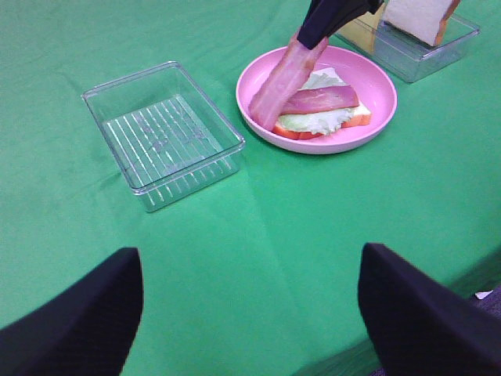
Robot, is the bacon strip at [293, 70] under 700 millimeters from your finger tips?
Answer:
yes
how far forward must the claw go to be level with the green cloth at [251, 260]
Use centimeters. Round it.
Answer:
~23 centimeters
